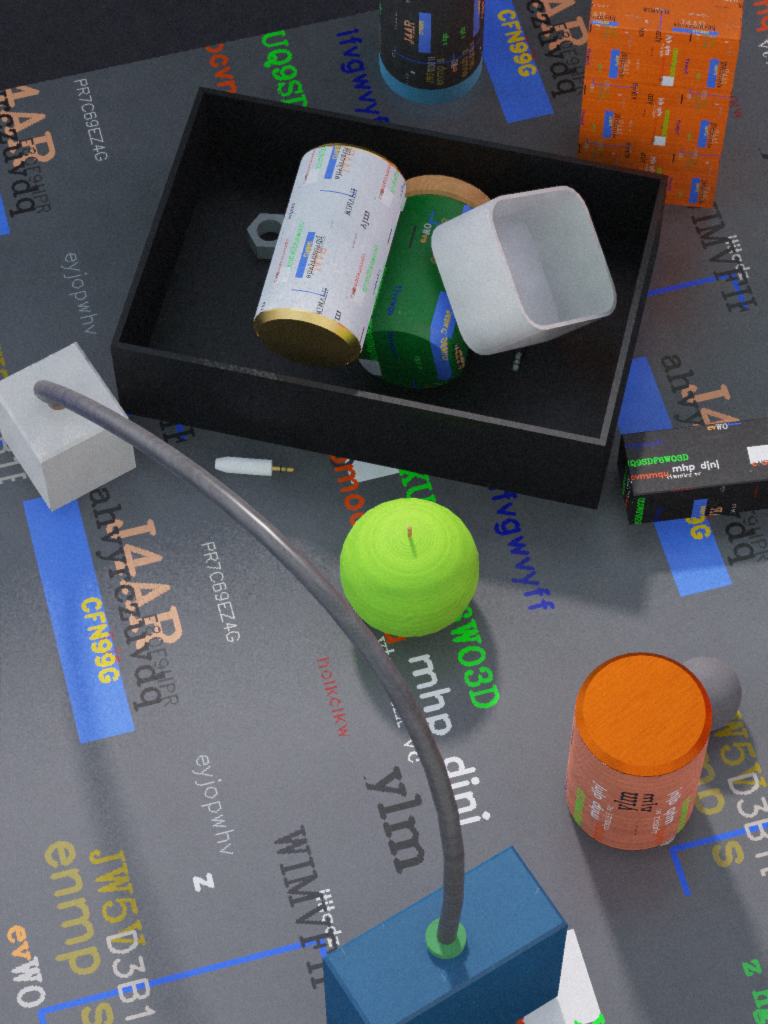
Please determine how far apart the point at (726, 151) and the tray located at (523, 269) are. I need it in cm. Return JSON.
Answer:
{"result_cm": 19}
Could you work out the distance between the nut located at (261, 228) and the can located at (330, 255) (cm)? Return JSON.
Answer:
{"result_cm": 15}
Range to the nut located at (261, 228) (cm)? Return JSON.
Answer:
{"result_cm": 179}
From where this photo was taken, how far away is the point at (163, 372) (cm)? Return JSON.
Answer:
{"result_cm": 168}
